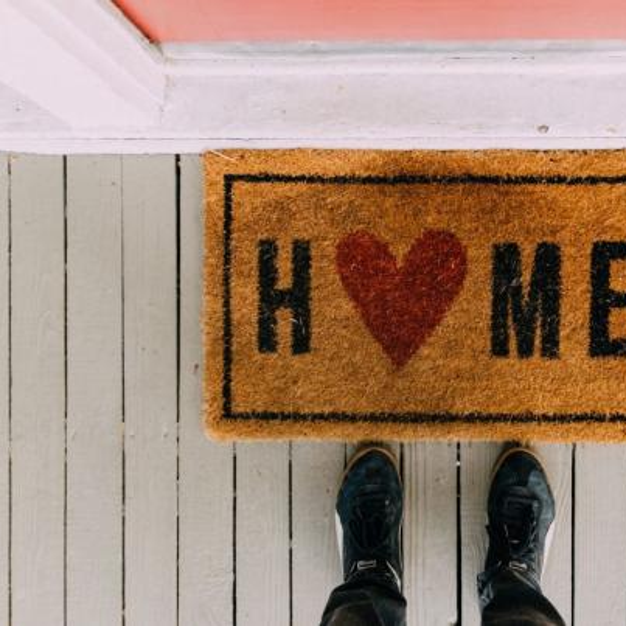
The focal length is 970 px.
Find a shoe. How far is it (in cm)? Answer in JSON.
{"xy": [372, 518], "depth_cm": 150.7}
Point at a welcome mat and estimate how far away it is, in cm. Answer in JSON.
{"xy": [446, 295], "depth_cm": 152.6}
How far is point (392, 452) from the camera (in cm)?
155.1
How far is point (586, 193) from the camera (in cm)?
151.3
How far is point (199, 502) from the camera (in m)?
1.547
